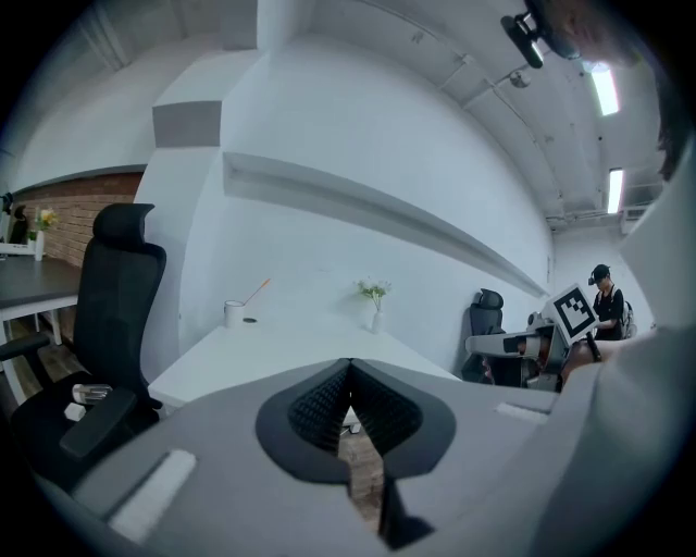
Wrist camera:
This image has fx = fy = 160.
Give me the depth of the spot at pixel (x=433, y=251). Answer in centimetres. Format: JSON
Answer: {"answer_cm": 106.9}
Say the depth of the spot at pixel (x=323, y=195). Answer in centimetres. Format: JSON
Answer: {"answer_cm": 82.1}
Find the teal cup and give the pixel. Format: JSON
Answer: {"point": null}
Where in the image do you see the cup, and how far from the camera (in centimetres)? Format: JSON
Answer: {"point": [234, 314], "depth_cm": 52.3}
